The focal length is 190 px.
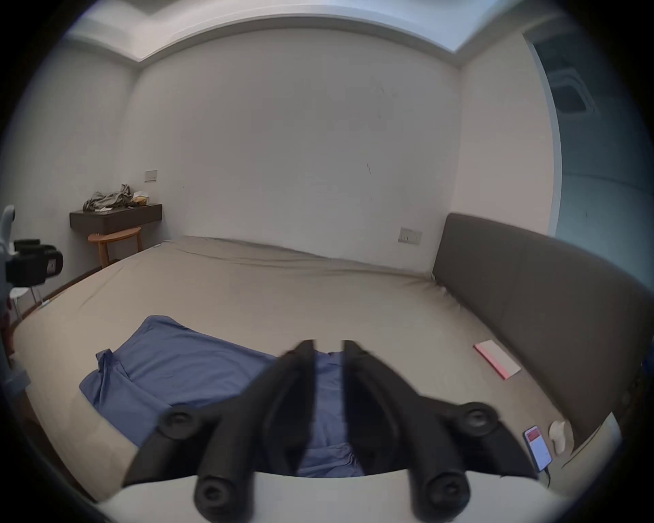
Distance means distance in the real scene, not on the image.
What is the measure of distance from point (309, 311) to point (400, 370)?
1.232ft

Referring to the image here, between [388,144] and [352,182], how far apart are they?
0.373 m

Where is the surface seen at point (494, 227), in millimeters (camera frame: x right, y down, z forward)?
(874, -179, 755)

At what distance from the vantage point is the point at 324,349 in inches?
20.49

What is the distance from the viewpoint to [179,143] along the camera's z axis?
1.060 meters

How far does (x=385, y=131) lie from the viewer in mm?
1082

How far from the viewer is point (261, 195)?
4.010 feet

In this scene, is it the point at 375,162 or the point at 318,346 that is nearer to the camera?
the point at 318,346

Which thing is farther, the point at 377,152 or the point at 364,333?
the point at 377,152

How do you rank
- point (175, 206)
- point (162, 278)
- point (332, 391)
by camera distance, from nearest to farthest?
point (332, 391) < point (162, 278) < point (175, 206)

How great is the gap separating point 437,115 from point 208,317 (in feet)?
5.922

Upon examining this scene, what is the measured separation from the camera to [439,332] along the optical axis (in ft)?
2.171

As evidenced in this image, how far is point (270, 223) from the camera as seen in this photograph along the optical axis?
1.284m

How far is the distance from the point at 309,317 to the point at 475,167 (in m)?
1.377

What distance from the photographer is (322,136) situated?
1.100 metres

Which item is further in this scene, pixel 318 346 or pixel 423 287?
pixel 423 287

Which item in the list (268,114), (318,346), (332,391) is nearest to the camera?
(332,391)

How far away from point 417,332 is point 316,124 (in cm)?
131.3

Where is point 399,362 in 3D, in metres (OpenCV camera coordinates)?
(0.218, 0.299, 0.502)

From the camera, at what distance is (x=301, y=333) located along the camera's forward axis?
57.3 cm

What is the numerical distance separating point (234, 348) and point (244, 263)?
2.040 ft

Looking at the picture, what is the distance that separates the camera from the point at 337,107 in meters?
1.031

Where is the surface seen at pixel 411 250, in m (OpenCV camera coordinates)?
(0.631, -0.087, 1.343)
